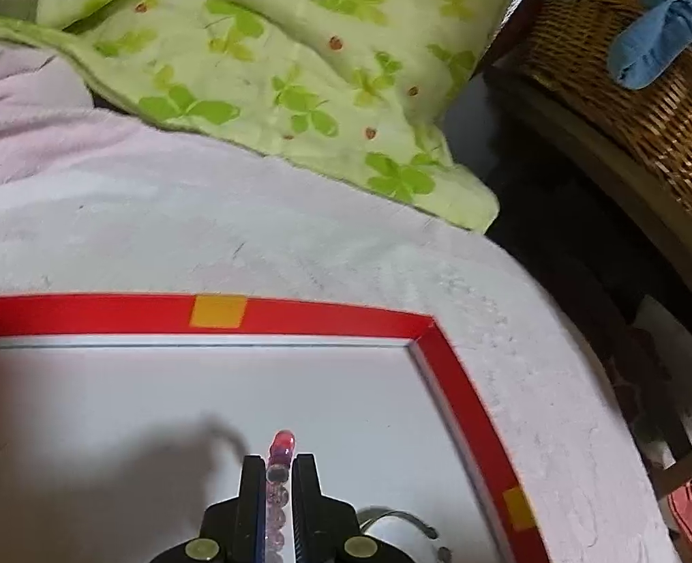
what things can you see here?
beads, a red-edged white tray, a green pillow, a wicker basket, black gripper jaws
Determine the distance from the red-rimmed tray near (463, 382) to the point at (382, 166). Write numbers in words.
Thirty-three centimetres
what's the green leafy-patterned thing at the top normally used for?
it looks like a pillow, which is for resting your head on.
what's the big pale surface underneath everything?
it looks like a bed or something similar covered with a whitish cloth.
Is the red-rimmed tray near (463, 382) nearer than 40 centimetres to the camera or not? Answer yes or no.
Yes
